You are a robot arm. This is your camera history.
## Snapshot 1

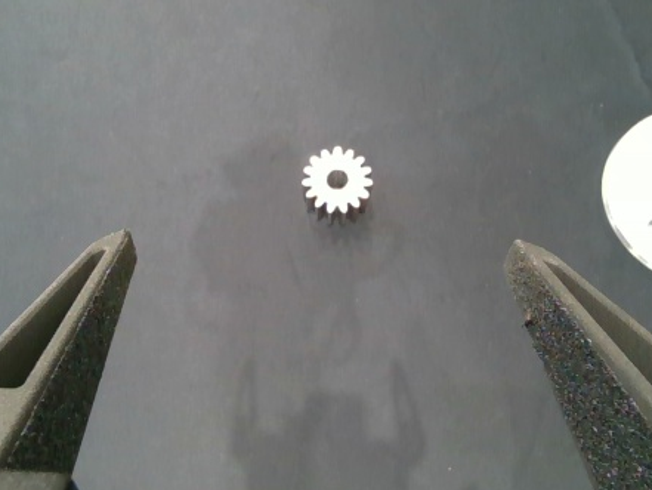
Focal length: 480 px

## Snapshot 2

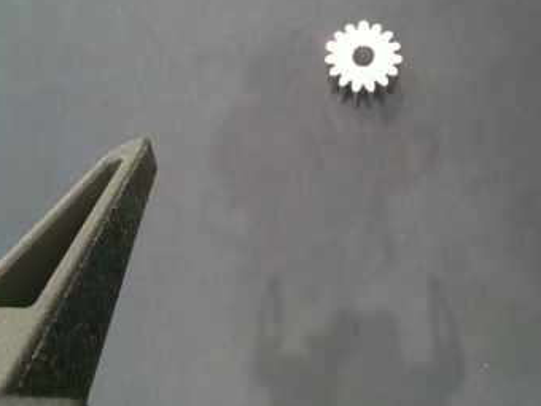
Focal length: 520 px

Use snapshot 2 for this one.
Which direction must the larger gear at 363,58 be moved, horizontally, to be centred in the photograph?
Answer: left
